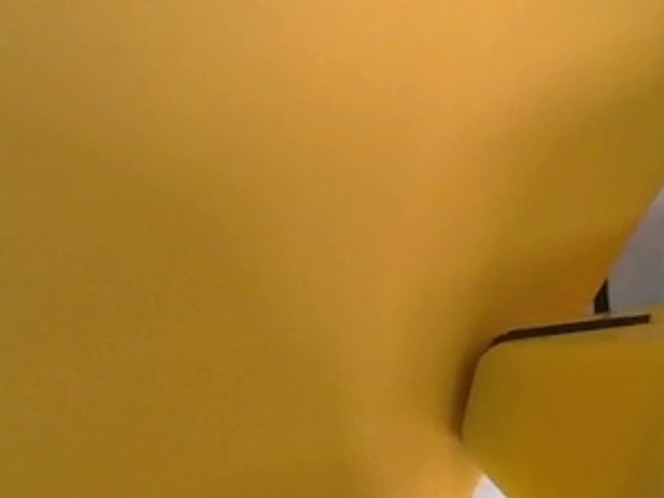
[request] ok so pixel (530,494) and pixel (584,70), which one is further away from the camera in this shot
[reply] Pixel (584,70).
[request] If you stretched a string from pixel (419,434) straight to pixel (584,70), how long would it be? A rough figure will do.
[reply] Roughly 2 inches.
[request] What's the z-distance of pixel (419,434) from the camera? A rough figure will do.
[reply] Roughly 4 inches.
